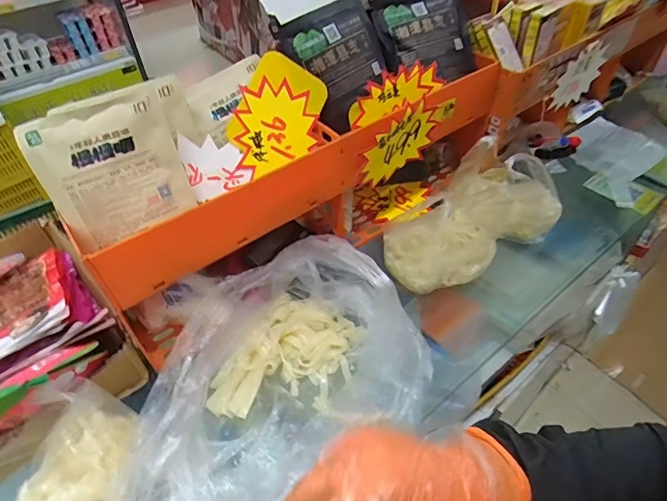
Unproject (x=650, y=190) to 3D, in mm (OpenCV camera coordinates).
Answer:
(588, -110, 819)

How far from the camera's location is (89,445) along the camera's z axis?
48.4cm

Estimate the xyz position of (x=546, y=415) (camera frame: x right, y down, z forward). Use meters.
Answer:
(0.734, 0.570, 1.522)

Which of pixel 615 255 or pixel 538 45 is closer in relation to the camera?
pixel 538 45

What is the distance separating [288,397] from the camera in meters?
0.56

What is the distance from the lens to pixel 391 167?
689 mm

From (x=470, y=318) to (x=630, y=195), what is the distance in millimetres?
373

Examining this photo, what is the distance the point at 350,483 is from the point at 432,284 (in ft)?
1.45

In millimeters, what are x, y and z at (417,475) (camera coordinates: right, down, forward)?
(53, 141, 278)

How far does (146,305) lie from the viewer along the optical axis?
641mm

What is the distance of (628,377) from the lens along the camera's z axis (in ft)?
4.90

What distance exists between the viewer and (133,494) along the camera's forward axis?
433 millimetres

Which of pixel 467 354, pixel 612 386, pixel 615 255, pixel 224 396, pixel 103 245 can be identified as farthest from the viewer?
pixel 612 386

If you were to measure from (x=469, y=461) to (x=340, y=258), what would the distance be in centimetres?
27.0

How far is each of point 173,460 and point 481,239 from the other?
536 millimetres

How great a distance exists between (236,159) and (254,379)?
288mm

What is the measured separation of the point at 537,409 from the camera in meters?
1.52

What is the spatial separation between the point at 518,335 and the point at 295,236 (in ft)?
1.46

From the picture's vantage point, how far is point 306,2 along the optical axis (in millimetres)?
602

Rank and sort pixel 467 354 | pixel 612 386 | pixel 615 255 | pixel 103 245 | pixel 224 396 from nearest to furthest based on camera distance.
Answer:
pixel 103 245 < pixel 224 396 < pixel 467 354 < pixel 615 255 < pixel 612 386

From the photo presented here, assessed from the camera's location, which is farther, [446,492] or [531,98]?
[531,98]

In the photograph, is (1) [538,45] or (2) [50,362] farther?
(1) [538,45]

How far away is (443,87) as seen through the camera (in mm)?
722
